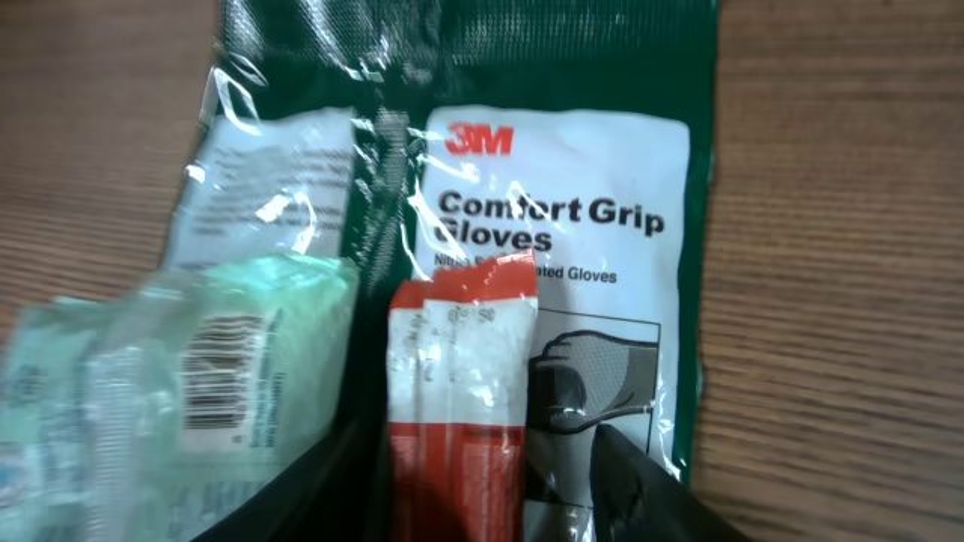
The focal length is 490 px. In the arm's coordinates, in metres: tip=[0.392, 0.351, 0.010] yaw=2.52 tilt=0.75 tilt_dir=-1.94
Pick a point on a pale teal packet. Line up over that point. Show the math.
Pale teal packet: at (216, 363)
Going straight down, the gripper lands at: (476, 449)
Gap right in the picture ≈ -0.049 m
Gap up in the picture ≈ 0.015 m
Picture right, in the arm's axes = (cos(yaw), sin(yaw)) = (cos(2.52), sin(2.52)) = (-0.813, 0.582)
Picture up, in the arm's axes = (-sin(yaw), cos(yaw)) = (-0.582, -0.813)
Move = gap right * picture right + gap up * picture up = -0.049 * (-0.813, 0.582) + 0.015 * (-0.582, -0.813) = (0.031, -0.041) m
Goal = tip + move = (0.392, 0.351) + (0.031, -0.041) = (0.423, 0.310) m
Distance to move = sqrt(0.031^2 + (-0.041)^2) = 0.051 m
Already lined up (within 0.02 m)? 0.051 >= 0.02, so no
